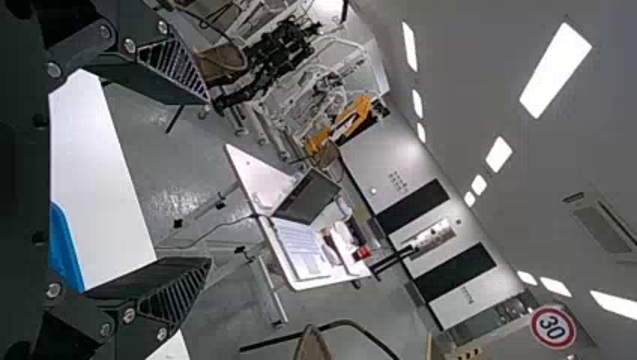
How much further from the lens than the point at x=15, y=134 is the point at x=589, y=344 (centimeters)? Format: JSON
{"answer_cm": 608}
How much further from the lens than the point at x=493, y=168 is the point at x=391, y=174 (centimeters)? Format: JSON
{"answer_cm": 298}
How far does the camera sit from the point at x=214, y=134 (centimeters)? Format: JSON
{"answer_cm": 311}
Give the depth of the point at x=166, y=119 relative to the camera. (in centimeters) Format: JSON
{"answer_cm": 249}
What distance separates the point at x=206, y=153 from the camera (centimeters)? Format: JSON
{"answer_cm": 275}
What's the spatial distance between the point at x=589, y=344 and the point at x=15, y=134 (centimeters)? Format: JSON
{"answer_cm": 856}
